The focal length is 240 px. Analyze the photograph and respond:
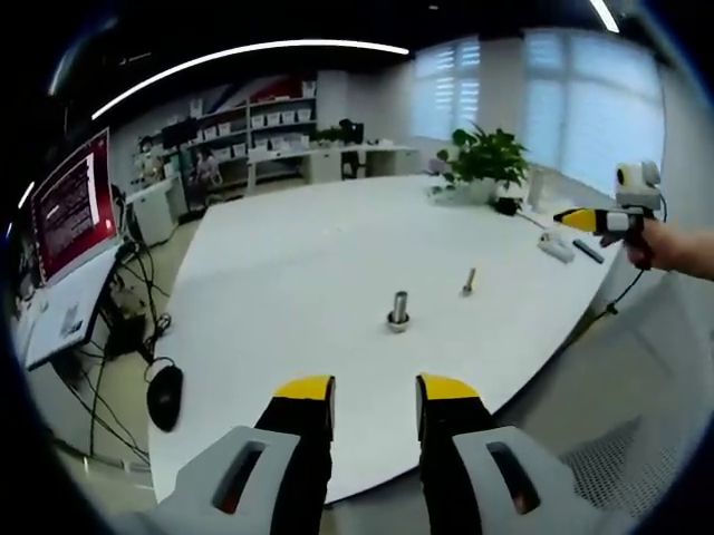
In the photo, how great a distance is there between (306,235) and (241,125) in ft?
17.009

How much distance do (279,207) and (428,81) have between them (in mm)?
3810

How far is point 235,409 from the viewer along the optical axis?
9.50 inches

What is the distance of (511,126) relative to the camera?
2.021m

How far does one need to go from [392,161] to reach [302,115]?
2.741 m

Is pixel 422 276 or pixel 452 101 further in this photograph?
pixel 452 101

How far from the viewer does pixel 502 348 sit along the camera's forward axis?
0.337 m

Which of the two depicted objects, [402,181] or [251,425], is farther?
[402,181]

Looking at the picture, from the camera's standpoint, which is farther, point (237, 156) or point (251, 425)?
point (237, 156)

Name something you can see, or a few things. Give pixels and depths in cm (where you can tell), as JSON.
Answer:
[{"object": "black mouse", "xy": [165, 396]}, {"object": "white round table", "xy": [291, 256], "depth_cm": 55.7}, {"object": "red-screened monitor", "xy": [73, 205]}, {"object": "potted plant", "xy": [485, 156], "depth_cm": 80.4}, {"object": "upright metal stud", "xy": [399, 311], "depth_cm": 35.9}]

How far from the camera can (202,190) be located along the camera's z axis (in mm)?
3271

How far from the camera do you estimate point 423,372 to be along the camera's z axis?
0.310m

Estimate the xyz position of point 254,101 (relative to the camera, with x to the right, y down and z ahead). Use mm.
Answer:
(-2597, -3748, 3716)

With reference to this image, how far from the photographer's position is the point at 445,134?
119.73 inches

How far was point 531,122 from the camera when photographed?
1.761 m

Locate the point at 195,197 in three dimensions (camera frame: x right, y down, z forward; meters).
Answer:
(-3.163, -1.327, 3.197)

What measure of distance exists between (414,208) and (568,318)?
0.639m

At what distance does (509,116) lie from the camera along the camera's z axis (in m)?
1.990
